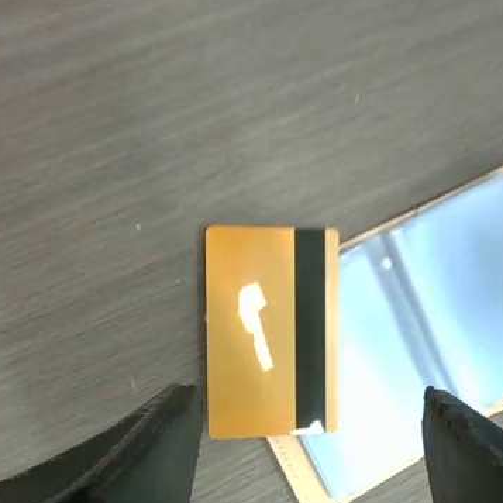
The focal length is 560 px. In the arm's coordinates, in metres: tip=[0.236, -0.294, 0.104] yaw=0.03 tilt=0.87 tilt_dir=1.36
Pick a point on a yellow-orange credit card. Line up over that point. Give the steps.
Yellow-orange credit card: at (272, 324)
Spot straight below the gripper: (258, 370)
Error right in the image: about 0.007 m
Error up in the image: about 0.019 m
Image right, in the arm's axes = (cos(yaw), sin(yaw)) = (cos(0.03), sin(0.03)) = (1.000, 0.030)
Image up, in the arm's axes = (-sin(yaw), cos(yaw)) = (-0.030, 1.000)
Move = error right * image right + error up * image up = 0.007 * (1.000, 0.030) + 0.019 * (-0.030, 1.000) = (0.006, 0.019) m
Target = tip + move = (0.236, -0.294) + (0.006, 0.019) = (0.242, -0.275) m
Length of the move = sqrt(0.006^2 + 0.019^2) = 0.01992 m
Lined up before moving (within 0.02 m)? 0.01992 < 0.02, so yes
